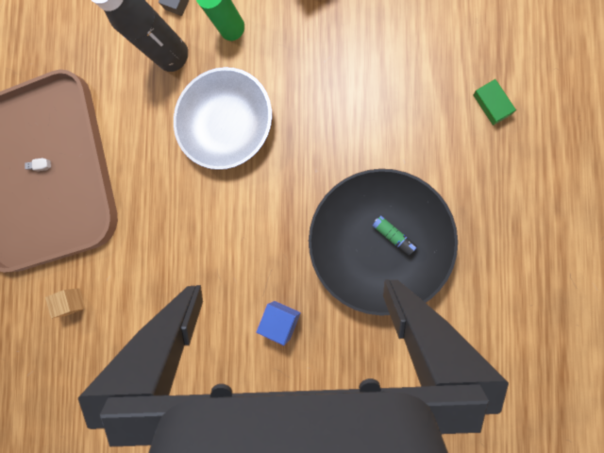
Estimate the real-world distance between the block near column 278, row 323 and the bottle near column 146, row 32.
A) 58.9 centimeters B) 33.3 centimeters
B) 33.3 centimeters
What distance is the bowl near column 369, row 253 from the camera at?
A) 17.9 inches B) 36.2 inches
A) 17.9 inches
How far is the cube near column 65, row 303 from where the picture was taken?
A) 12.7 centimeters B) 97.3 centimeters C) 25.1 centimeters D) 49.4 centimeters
D) 49.4 centimeters
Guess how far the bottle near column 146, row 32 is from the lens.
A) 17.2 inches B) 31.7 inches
A) 17.2 inches
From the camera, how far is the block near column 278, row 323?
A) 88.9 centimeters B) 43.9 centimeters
B) 43.9 centimeters
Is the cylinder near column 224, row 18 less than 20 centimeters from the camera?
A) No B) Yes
A) No
